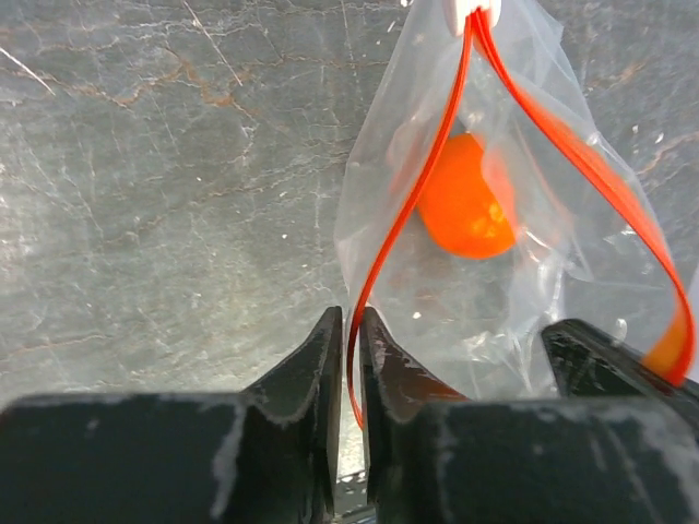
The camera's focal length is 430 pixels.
Pixel (170, 305) has a depth from the camera of 254 mm.
The camera sees pixel (122, 39) at a depth of 204 mm.
The camera sees pixel (63, 504) at a depth of 29 mm.
From the viewpoint of this photo, pixel (285, 83) is 245 mm away.
From the viewpoint of this photo, pixel (204, 340) is 271 mm away.
From where the picture was taken, pixel (411, 219) is about 317 mm away.
